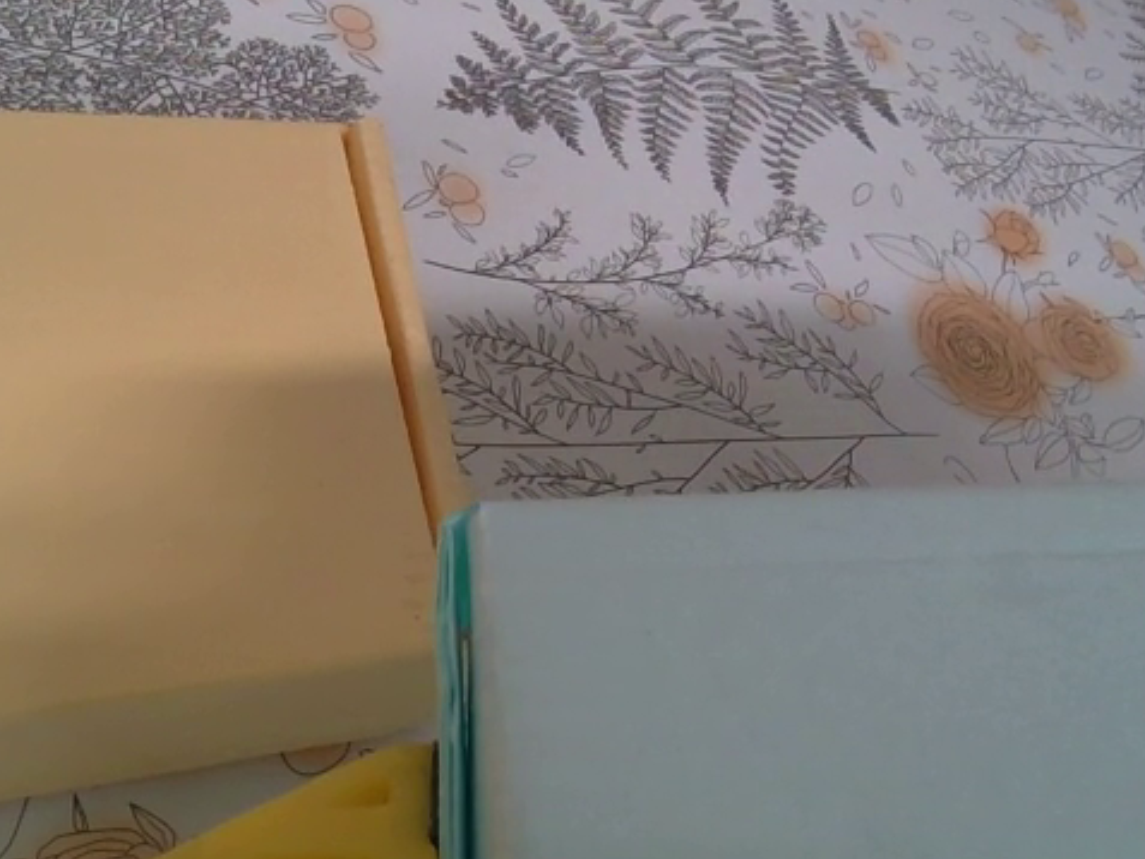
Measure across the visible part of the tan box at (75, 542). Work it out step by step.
Physical span ≈ 11.0 cm
Edges: (75, 116), (75, 788)
Span in pixels = 788 - 116 = 672 px
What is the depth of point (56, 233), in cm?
14.7
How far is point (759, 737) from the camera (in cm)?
6.4
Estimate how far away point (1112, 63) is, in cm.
35.7
